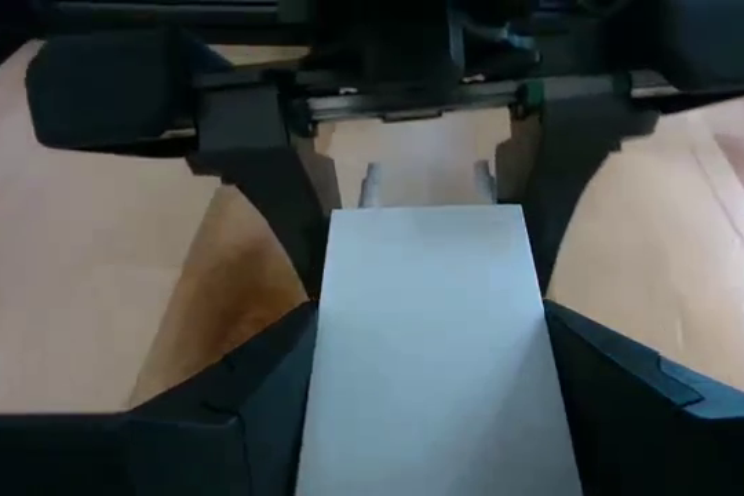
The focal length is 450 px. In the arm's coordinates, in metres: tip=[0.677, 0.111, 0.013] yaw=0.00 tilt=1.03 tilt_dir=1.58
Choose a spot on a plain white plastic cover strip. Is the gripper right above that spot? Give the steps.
Plain white plastic cover strip: pixel (436, 418)
Where the gripper would land: (443, 325)
Gap right in the image ≈ -0.004 m
Gap up in the image ≈ -0.027 m
Image right, in the arm's axes = (cos(yaw), sin(yaw)) = (cos(0.00), sin(0.00)) = (1.000, 0.000)
Image up, in the arm's axes = (-sin(yaw), cos(yaw)) = (0.000, 1.000)
Move = gap right × image right + gap up × image up = -0.004 × (1.000, 0.000) + (-0.027) × (0.000, 1.000) = (-0.004, -0.027) m
New position = tip + move = (0.677, 0.111) + (-0.004, -0.027) = (0.673, 0.084) m
Distance to move = √((-0.004)² + (-0.027)²) = 0.027 m
Lined up (within 0.02 m)? 0.027 ≥ 0.02, so no
